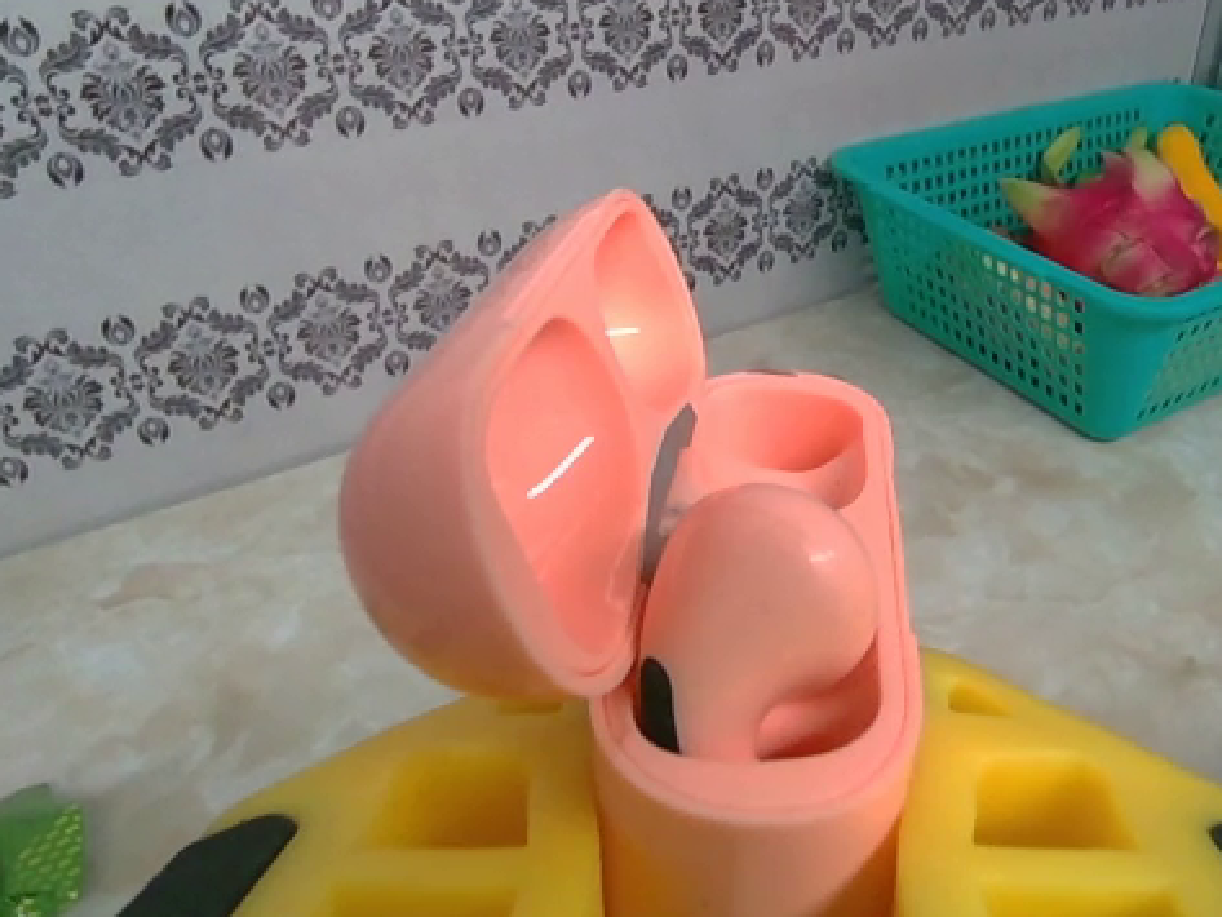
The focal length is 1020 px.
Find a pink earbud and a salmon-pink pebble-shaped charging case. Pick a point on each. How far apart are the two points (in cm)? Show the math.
Pink earbud: pixel (763, 610), depth ≈ 6.1 cm
Salmon-pink pebble-shaped charging case: pixel (497, 481), depth ≈ 5.9 cm
Offset across the image ≈ 1.7 cm
Depth offset = 6.1 − 5.9 = 0.2 cm
Distance = √(offset across the image² + depth offset²) = √(1.7² + 0.2²) = 1.7 cm
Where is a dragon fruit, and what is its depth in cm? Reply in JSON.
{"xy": [1125, 228], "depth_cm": 58.7}
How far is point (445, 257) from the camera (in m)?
0.538
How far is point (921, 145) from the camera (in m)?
0.674
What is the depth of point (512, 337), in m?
0.066
